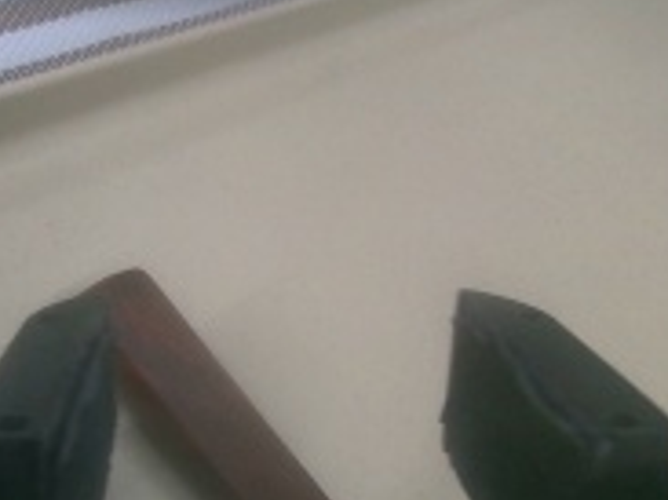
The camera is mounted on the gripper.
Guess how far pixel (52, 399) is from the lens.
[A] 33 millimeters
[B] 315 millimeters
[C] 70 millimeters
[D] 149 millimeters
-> [C]
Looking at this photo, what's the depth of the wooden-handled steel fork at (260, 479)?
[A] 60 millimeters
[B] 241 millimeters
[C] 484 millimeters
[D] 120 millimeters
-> [D]
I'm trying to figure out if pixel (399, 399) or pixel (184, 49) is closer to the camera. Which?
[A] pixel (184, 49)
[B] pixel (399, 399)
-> [B]
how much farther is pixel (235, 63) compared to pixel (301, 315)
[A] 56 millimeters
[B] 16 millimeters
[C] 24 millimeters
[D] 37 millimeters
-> [D]
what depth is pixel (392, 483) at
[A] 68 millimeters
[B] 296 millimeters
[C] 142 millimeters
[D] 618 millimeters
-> [C]
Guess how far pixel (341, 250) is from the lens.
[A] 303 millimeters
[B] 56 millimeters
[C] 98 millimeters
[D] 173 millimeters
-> [D]
